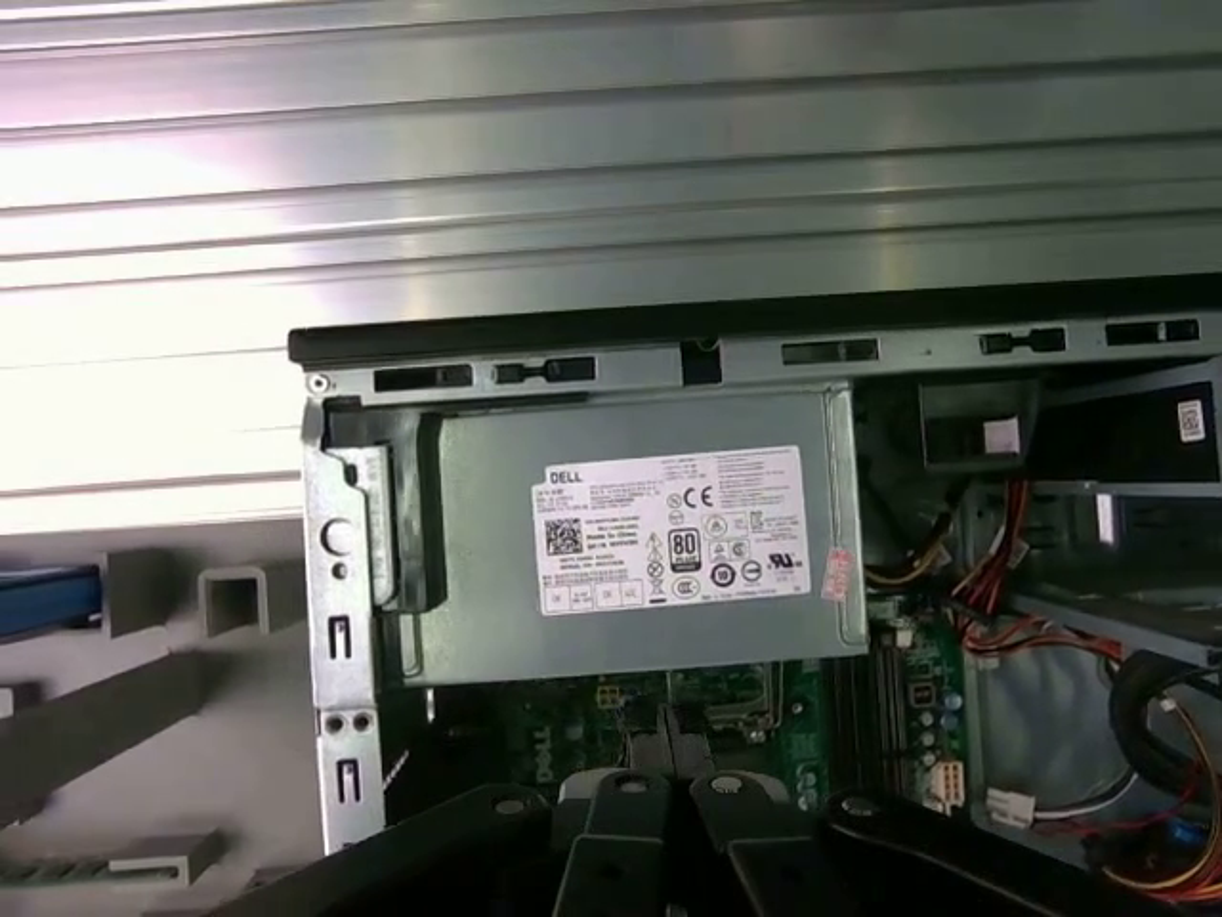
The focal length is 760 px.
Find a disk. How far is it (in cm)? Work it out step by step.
Position in the image: (39, 597)
Edges: (48, 570), (52, 629)
Size in the image = √((52 - 48)² + (629 - 570)²) = 59 px
Physical size ≈ 2.4 cm
Depth = focal length × physical size / size in the image = 760 × 2.4 / 59 = 30.9 cm
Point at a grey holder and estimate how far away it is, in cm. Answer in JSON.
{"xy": [168, 858], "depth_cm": 33.6}
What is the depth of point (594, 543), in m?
0.21
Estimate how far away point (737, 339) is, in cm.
20.6
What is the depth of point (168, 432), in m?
0.37
